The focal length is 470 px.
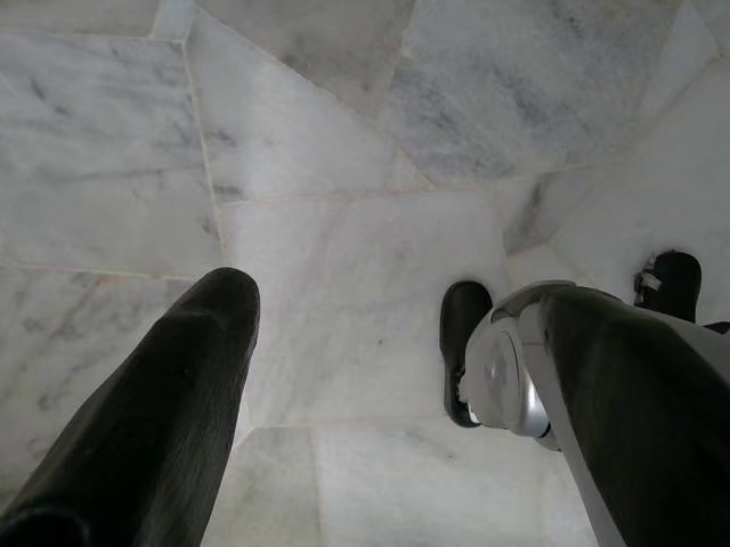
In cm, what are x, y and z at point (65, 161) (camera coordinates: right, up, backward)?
(-41.1, 15.2, -62.0)

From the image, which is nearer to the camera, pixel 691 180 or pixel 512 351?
pixel 512 351

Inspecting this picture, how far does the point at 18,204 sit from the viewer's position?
24.64 inches

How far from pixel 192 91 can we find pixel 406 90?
0.281 m

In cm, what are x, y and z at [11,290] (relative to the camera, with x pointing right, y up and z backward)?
(-49.6, -2.2, -63.6)

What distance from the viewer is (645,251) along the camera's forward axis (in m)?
0.607

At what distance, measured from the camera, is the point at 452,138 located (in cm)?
60.0

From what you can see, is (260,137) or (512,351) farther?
(260,137)

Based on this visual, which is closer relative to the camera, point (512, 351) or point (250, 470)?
point (512, 351)

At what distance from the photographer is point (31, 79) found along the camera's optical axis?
0.612m

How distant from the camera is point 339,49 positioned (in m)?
0.592

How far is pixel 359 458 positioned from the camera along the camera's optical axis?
2.089 feet

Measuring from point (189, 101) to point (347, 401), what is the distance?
452 mm

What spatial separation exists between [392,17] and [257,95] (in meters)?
0.200

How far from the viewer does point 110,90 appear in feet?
1.996

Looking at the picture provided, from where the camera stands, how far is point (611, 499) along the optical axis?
7.4 cm

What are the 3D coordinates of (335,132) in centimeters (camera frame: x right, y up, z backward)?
(-4.5, 18.4, -60.3)

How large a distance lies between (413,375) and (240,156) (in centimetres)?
37.2

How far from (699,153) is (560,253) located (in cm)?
21.8

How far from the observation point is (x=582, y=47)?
58.5 cm

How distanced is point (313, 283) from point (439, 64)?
328 mm
